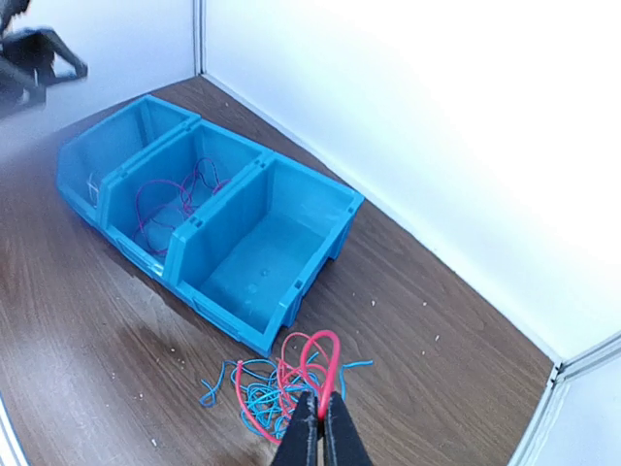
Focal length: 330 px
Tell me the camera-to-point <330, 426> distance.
Approximately 7.0 centimeters.
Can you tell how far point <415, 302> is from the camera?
Approximately 49.0 centimeters.
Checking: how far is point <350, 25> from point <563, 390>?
Approximately 74.2 centimeters.
